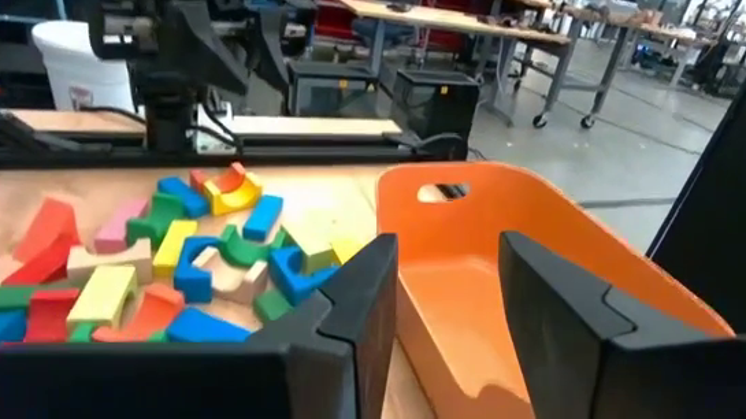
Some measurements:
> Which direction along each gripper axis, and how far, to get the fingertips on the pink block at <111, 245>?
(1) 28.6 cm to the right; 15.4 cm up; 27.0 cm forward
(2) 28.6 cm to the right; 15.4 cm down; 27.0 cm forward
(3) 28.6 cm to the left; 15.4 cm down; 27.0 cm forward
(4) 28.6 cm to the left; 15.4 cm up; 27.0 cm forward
(3)
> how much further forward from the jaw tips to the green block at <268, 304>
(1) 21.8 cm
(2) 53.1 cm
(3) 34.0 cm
(1)
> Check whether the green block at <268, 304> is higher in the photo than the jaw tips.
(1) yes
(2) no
(2)
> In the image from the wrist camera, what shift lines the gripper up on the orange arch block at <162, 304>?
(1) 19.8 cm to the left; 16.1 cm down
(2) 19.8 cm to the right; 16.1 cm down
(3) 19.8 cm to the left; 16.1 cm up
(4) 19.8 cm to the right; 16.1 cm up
(1)
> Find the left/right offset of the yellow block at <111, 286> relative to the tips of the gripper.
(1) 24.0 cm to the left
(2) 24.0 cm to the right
(1)
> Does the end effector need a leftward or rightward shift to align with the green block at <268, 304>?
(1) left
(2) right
(1)
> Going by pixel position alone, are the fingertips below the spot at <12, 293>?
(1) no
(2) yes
(1)
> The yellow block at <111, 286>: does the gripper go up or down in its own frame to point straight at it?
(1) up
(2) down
(2)
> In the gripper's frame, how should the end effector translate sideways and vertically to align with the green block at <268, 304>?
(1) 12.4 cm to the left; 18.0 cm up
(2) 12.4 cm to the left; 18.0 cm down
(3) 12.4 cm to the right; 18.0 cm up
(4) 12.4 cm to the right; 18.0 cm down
(2)
